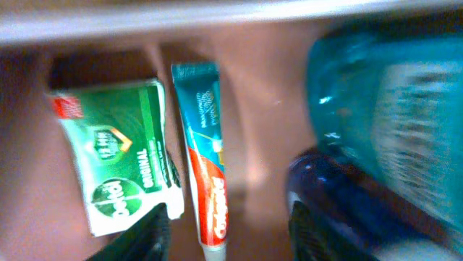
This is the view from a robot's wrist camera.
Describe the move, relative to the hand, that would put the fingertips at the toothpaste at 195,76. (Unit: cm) From the current fingertip position, the toothpaste at 195,76 is reached by moving 2.0 centimeters to the left, 4.0 centimeters up and 6.7 centimeters forward.
